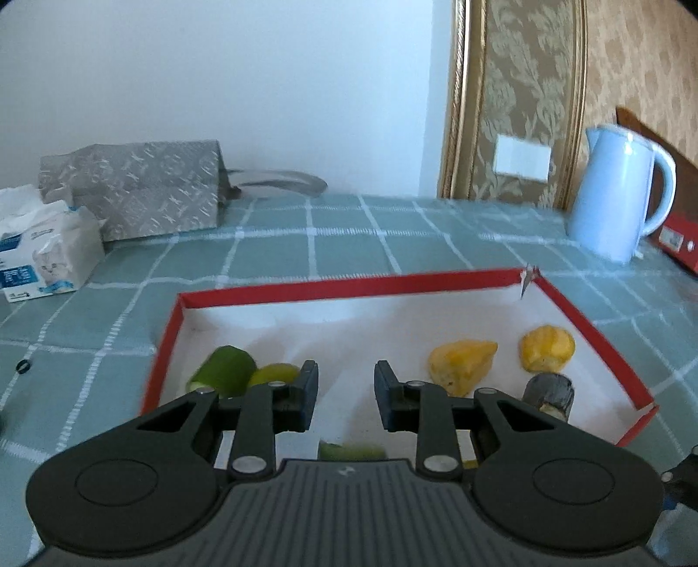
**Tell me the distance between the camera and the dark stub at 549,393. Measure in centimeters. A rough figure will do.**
16

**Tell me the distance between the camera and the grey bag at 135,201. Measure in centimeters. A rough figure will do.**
35

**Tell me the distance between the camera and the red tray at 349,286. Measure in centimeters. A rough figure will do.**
25

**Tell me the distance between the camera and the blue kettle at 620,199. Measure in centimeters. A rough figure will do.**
39

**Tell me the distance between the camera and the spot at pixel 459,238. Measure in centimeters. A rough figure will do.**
43

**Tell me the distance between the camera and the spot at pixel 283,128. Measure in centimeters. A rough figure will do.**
62

